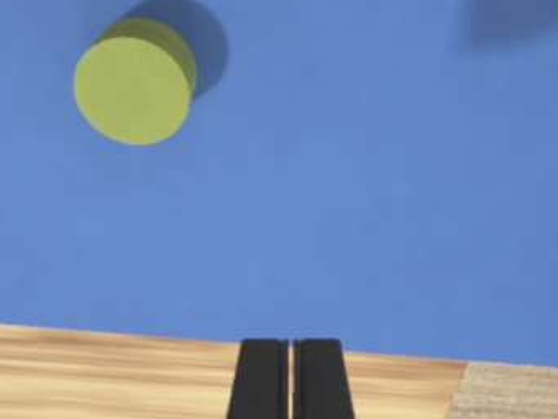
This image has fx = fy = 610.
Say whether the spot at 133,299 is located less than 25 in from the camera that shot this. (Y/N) Y
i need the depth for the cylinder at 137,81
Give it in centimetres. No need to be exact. about 20 cm
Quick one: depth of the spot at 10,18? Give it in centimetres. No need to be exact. about 21 cm
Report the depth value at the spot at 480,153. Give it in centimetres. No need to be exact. about 24 cm
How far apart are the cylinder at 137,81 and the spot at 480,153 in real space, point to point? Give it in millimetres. about 130 mm
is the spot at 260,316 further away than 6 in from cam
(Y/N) Y
